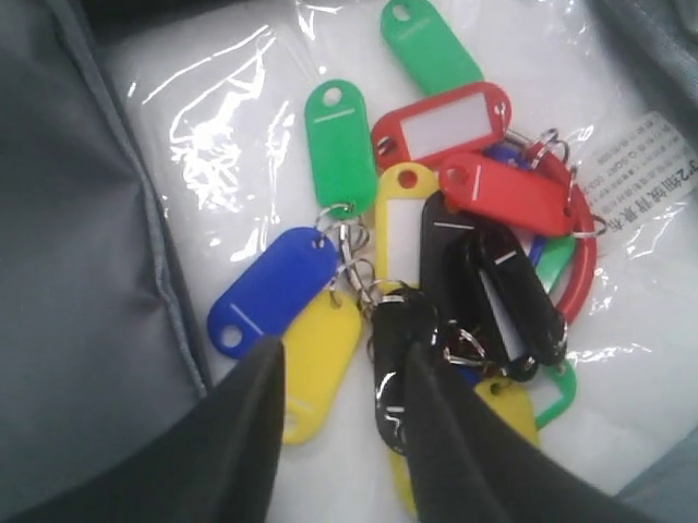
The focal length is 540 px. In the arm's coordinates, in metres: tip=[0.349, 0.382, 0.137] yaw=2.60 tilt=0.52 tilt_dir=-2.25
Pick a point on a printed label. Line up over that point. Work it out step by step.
Printed label: pixel (654, 163)
Going straight down, the gripper lands at: (331, 365)
Gap right in the image ≈ 0.105 m
Gap up in the image ≈ 0.066 m
Image right, in the arm's axes = (cos(yaw), sin(yaw)) = (cos(2.60), sin(2.60)) = (-0.857, 0.516)
Image up, in the arm's axes = (-sin(yaw), cos(yaw)) = (-0.516, -0.857)
Move = gap right × image right + gap up × image up = 0.105 × (-0.857, 0.516) + 0.066 × (-0.516, -0.857) = (-0.124, -0.002) m
New position = tip + move = (0.349, 0.382) + (-0.124, -0.002) = (0.225, 0.380) m
Distance to move = √((-0.124)² + (-0.002)²) = 0.124 m
Lined up before the move (within 0.02 m)? 0.124 ≥ 0.02, so no
